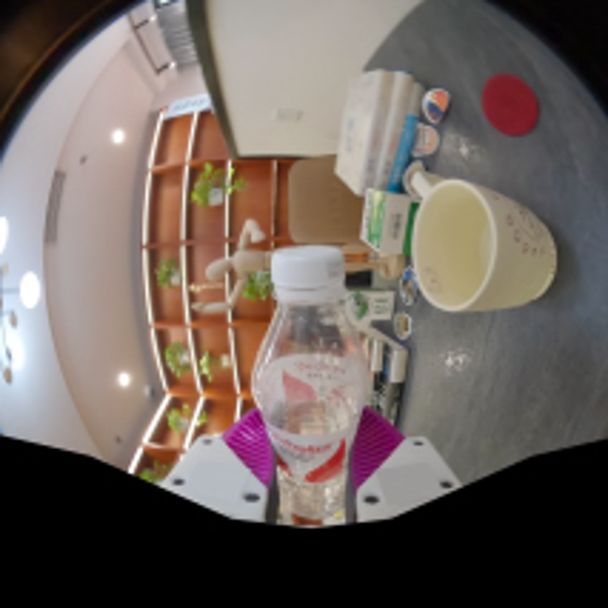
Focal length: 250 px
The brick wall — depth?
I can't see the brick wall here.
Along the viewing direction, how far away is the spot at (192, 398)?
2.50 m
